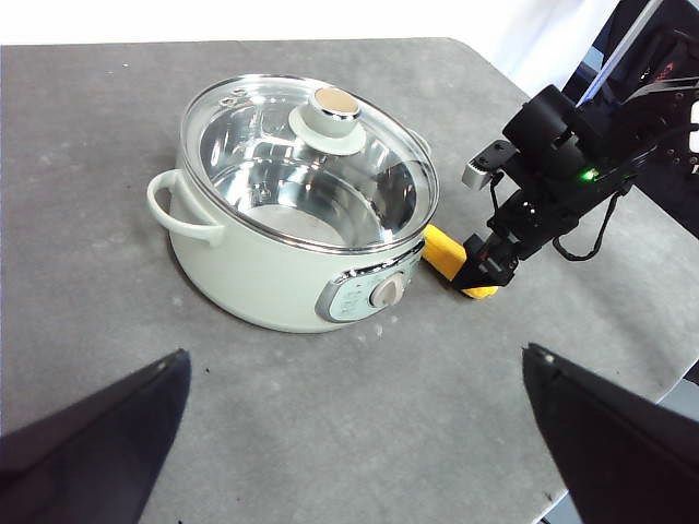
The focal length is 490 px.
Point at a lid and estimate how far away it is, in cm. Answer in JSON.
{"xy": [292, 190], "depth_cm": 57.4}
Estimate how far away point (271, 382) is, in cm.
44.6
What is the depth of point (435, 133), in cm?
82.3
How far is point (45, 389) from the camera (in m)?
0.38
